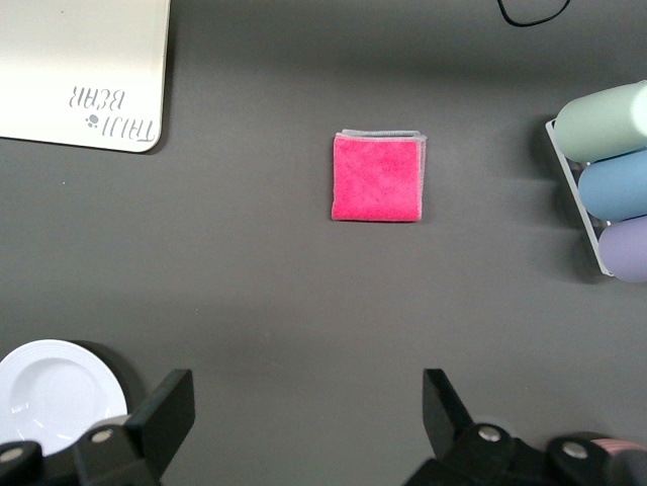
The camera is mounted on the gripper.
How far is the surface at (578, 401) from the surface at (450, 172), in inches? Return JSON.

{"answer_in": 14.6}

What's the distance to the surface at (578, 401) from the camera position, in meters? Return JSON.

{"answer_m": 0.548}

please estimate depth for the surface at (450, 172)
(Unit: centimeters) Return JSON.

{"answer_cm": 53.2}

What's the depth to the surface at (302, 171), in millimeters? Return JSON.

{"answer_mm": 548}

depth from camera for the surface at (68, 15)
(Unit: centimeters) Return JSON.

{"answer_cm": 55.2}

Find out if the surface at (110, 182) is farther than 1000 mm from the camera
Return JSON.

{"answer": false}

